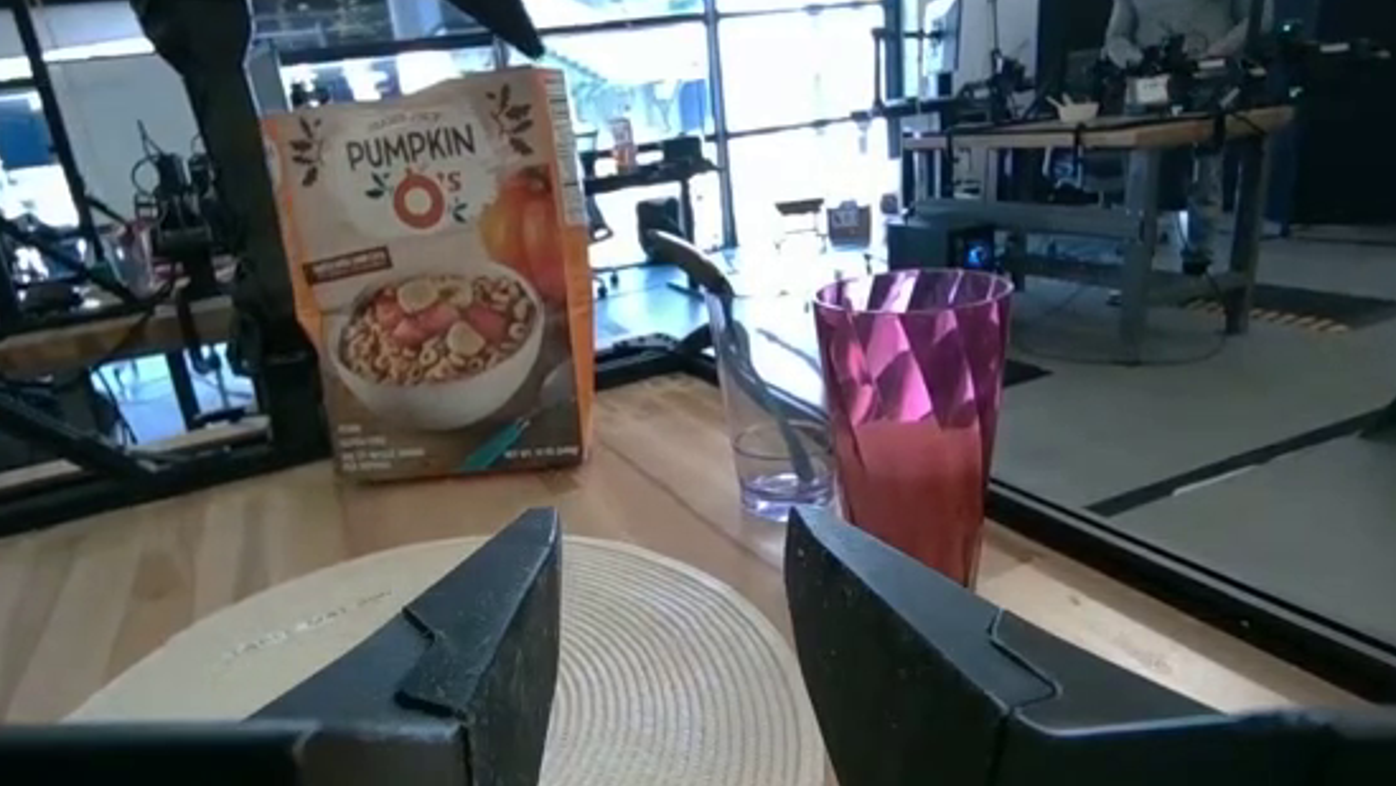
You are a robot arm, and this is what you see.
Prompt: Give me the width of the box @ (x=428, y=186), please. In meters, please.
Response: For the box @ (x=428, y=186), the width is 0.214 m.

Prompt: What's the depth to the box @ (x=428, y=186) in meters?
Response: In this image, the depth of the box @ (x=428, y=186) is roughly 0.585 m.

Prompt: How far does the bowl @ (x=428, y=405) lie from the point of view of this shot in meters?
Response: The depth of the bowl @ (x=428, y=405) is 0.626 m.

